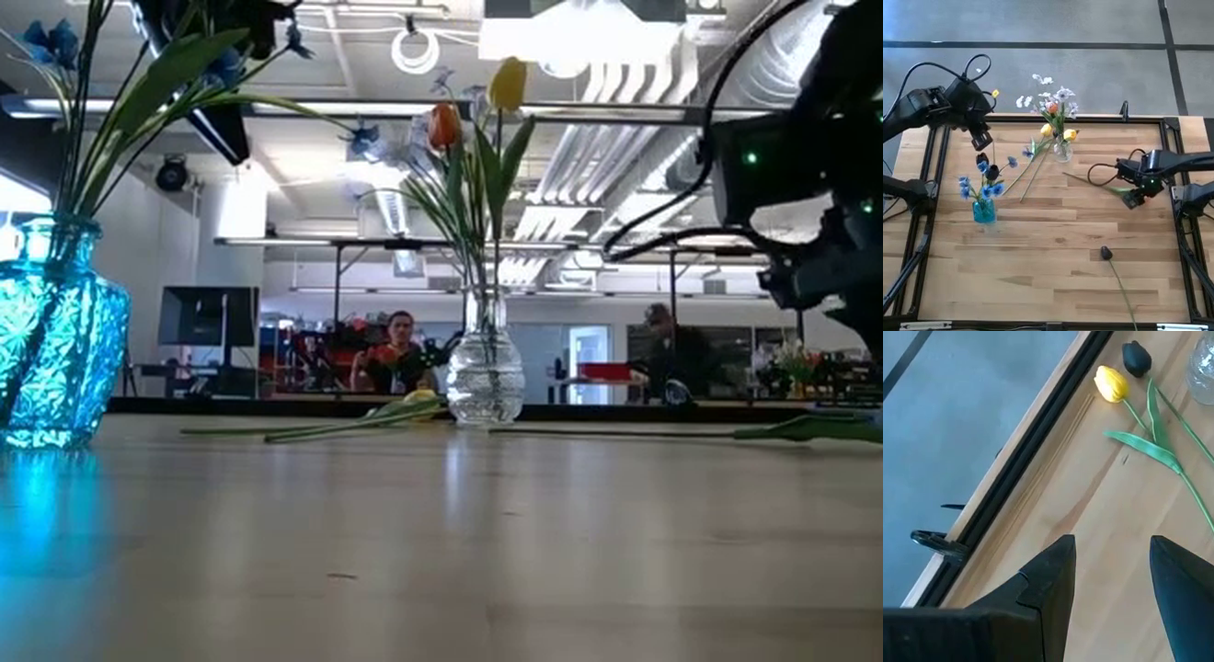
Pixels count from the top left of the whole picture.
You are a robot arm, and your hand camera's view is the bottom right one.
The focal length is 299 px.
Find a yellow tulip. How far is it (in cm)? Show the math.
Pixel: (1112, 384)
Edges: (1096, 369), (1125, 398)
Apparent size = √((1125 - 1096)² + (398 - 369)²) = 41 px
True size ≈ 5.0 cm
Depth = focal length × true size / apparent size = 299 × 5.0 / 41 = 36.5 cm
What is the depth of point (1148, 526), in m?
0.354
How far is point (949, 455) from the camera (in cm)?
139.4
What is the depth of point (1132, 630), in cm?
33.4
